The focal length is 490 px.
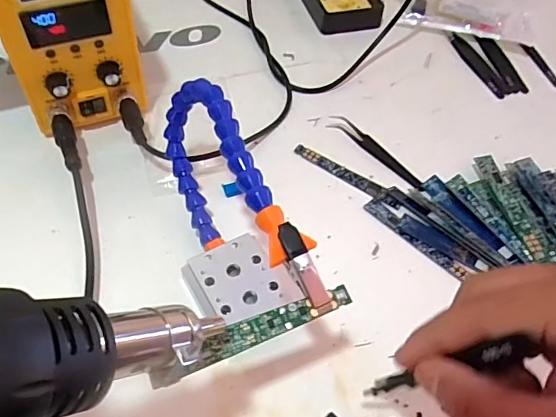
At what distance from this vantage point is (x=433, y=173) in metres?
0.418

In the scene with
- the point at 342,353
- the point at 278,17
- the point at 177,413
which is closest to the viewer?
the point at 177,413

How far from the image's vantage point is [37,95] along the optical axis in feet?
1.235

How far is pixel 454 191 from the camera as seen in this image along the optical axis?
40.8 centimetres

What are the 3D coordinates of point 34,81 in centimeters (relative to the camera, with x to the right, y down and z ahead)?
(-18.9, -9.8, 36.7)

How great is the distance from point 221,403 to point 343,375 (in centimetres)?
8.0

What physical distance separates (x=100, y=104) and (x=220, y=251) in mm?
173

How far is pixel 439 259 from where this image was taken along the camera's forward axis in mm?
376

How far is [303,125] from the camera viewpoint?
1.458ft

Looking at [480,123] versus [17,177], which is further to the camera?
[480,123]

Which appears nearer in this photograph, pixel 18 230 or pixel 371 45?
pixel 18 230

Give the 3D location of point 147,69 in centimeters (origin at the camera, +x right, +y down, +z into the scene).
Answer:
(-12.7, -13.6, 46.7)

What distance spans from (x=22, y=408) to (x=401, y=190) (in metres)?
0.343

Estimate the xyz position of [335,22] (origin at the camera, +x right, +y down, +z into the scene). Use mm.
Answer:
(61, -200, 527)

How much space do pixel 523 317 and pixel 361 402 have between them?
153 millimetres

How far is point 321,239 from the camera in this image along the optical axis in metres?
0.377

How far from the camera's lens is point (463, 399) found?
0.193 meters

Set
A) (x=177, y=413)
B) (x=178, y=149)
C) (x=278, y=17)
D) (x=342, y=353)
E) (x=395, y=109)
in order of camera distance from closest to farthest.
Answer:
1. (x=177, y=413)
2. (x=342, y=353)
3. (x=178, y=149)
4. (x=395, y=109)
5. (x=278, y=17)

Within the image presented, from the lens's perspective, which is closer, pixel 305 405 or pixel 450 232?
pixel 305 405

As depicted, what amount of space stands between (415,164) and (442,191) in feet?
0.117

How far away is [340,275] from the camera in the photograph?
14.26 inches

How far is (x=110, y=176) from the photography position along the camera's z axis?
15.63 inches

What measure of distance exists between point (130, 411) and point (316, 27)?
430mm
